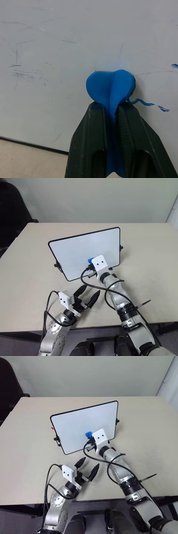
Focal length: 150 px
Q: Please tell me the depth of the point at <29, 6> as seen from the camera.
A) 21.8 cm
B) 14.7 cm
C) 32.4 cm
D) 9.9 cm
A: D)
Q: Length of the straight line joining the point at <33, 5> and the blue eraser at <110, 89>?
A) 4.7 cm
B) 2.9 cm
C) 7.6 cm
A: C)
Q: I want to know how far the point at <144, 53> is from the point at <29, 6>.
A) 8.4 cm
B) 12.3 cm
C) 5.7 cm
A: A)
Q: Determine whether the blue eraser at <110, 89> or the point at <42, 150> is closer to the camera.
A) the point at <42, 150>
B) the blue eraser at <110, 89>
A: B)
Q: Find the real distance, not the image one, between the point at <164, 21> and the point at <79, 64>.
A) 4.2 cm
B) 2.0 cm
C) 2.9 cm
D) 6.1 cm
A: D)
